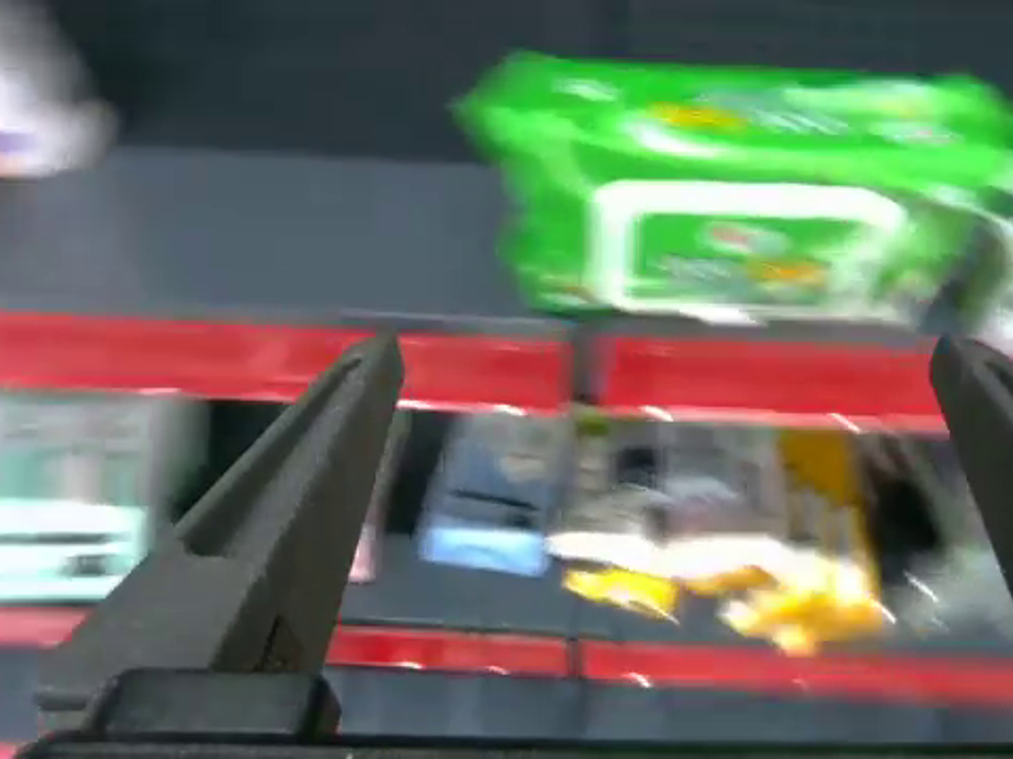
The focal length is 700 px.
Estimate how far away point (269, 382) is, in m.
0.356
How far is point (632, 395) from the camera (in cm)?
36.0
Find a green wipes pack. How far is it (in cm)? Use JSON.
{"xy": [735, 192], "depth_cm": 28.5}
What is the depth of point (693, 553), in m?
0.665
